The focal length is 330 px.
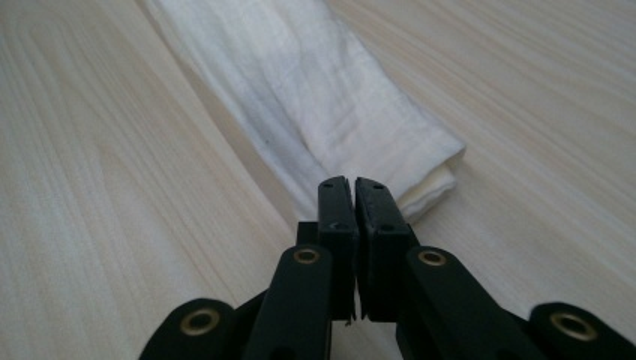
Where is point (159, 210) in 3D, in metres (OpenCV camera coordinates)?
(-0.064, 0.012, 0.131)

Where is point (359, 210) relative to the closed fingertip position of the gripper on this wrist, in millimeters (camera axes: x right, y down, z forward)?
(3, 2, -23)

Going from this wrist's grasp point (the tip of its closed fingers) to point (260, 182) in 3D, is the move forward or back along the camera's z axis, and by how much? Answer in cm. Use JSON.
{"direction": "forward", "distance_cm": 2.2}

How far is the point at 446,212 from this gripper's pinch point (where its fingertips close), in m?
0.041

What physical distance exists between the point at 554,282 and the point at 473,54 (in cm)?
11.4

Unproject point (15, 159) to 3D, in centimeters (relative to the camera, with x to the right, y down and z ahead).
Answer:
(-13.4, -0.9, 14.4)

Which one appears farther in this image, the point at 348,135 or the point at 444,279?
the point at 348,135

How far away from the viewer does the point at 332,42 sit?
159 millimetres

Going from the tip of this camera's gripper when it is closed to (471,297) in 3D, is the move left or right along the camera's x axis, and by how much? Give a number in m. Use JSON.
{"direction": "right", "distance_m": 0.018}

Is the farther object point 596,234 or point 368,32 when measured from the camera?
point 368,32

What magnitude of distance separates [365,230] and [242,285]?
60mm

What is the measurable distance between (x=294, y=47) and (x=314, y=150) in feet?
0.198

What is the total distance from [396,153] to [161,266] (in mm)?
97

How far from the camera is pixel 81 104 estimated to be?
6.21 inches

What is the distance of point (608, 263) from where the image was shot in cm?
11.8

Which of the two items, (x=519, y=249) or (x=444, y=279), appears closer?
(x=444, y=279)

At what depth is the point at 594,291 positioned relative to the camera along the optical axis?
4.46 inches

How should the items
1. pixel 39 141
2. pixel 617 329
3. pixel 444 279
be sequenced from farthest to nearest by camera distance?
pixel 39 141
pixel 617 329
pixel 444 279

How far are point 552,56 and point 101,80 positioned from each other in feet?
0.758

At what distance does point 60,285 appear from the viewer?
0.118 m

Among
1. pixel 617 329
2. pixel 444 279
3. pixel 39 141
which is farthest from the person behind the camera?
pixel 39 141

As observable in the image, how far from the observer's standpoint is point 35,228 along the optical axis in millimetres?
129

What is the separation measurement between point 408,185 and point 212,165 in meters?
0.082

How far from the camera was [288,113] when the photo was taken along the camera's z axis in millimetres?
145

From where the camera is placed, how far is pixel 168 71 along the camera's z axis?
16.6cm

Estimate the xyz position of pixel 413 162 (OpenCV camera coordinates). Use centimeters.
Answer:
(3.4, -0.6, 11.7)

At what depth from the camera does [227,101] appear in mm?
153
